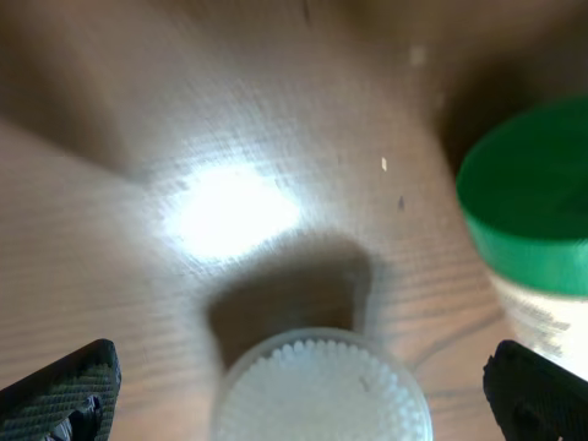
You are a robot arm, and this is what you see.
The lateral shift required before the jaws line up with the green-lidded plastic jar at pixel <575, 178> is 0.078 meters to the right.
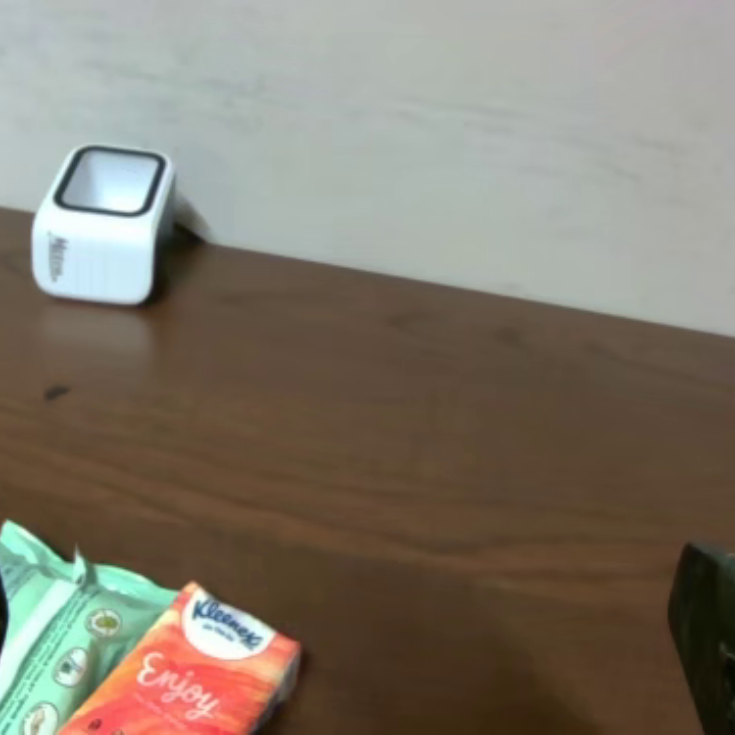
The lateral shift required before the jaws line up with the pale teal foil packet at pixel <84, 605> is 0.088 meters to the left.
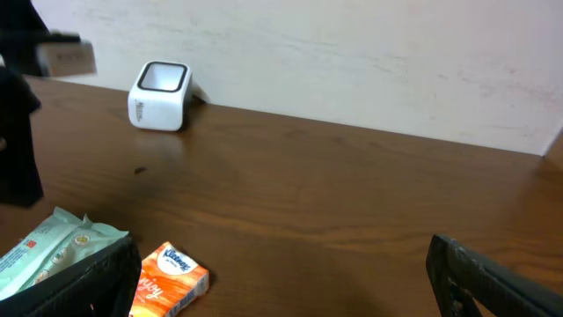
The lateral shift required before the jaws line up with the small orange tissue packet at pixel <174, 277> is 0.083 meters to the left.
